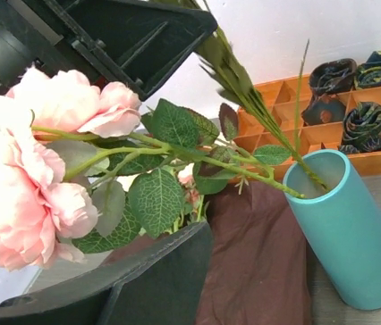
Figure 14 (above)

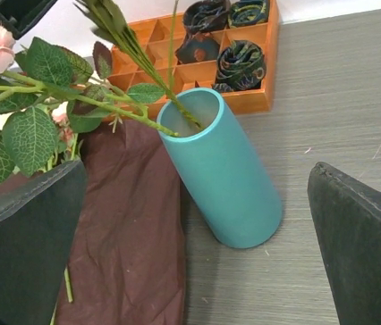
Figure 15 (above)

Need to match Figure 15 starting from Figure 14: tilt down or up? down
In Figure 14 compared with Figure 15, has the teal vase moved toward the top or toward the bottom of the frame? toward the bottom
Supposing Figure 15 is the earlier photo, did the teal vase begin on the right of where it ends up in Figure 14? no
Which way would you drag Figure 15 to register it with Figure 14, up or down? down
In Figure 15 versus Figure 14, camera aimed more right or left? right
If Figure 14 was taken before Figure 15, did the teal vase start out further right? yes
